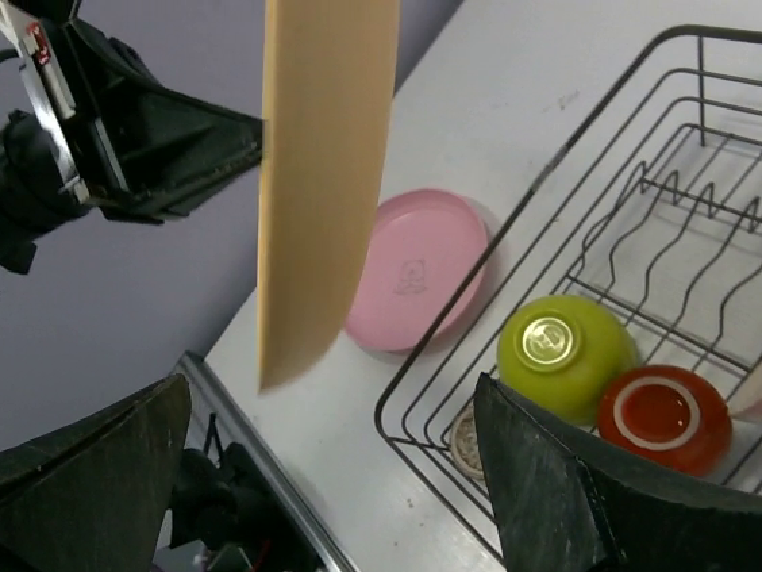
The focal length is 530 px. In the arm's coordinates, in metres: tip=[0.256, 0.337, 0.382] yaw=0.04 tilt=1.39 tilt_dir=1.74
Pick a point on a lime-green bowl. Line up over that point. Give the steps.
Lime-green bowl: pixel (564, 348)
Spot straight below the gripper: (612, 520)
Error right in the picture ≈ 0.005 m, ignoring height (the point only appears left of the landing spot because of the viewpoint)
Error up in the picture ≈ 0.117 m
Picture right, in the arm's axes = (cos(yaw), sin(yaw)) = (cos(0.04), sin(0.04)) = (0.999, 0.040)
Picture up, in the arm's axes = (-sin(yaw), cos(yaw)) = (-0.040, 0.999)
Move = error right × picture right + error up × picture up = 0.005 × (0.999, 0.040) + 0.117 × (-0.040, 0.999) = (0.000, 0.117) m
Target = tip + move = (0.256, 0.337) + (0.000, 0.117) = (0.256, 0.454) m
Length of the move = √(0.000² + 0.117²) = 0.117 m
Lined up before moving (within 0.02 m)? 0.117 ≥ 0.02, so no
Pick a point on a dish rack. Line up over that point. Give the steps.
Dish rack: pixel (645, 217)
Spot straight below the gripper: (612, 520)
Error right in the picture ≈ 0.081 m
Error up in the picture ≈ 0.257 m
Picture right, in the arm's axes = (cos(yaw), sin(yaw)) = (cos(0.04), sin(0.04)) = (0.999, 0.040)
Picture up, in the arm's axes = (-sin(yaw), cos(yaw)) = (-0.040, 0.999)
Move = error right × picture right + error up × picture up = 0.081 × (0.999, 0.040) + 0.257 × (-0.040, 0.999) = (0.071, 0.260) m
Target = tip + move = (0.256, 0.337) + (0.071, 0.260) = (0.327, 0.597) m
Length of the move = √(0.071² + 0.260²) = 0.270 m
Lined up before moving (within 0.02 m)? 0.270 ≥ 0.02, so no
